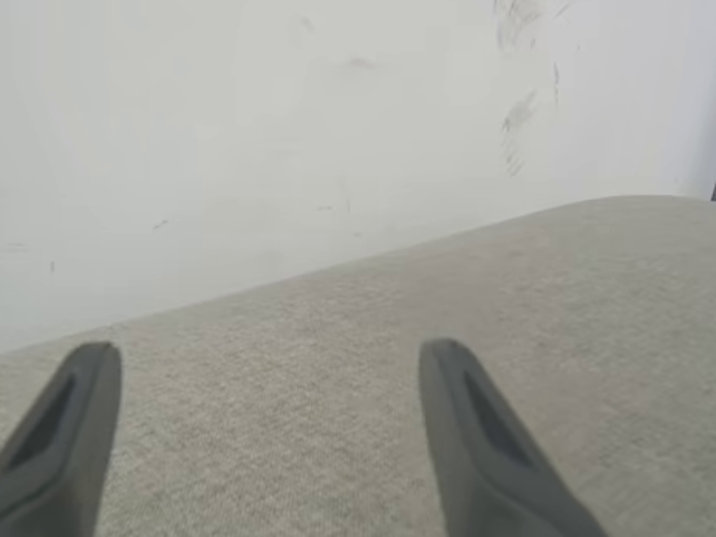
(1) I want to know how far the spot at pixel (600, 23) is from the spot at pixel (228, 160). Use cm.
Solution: 43.0
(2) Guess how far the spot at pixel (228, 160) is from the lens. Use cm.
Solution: 48.1
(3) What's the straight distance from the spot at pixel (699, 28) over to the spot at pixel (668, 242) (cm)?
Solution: 62.9
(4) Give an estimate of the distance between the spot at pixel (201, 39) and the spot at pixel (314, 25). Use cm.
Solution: 8.7
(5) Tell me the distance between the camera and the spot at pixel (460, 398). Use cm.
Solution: 9.1
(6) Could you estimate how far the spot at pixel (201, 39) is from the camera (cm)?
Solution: 44.2
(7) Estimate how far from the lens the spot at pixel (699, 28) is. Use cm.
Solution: 89.3
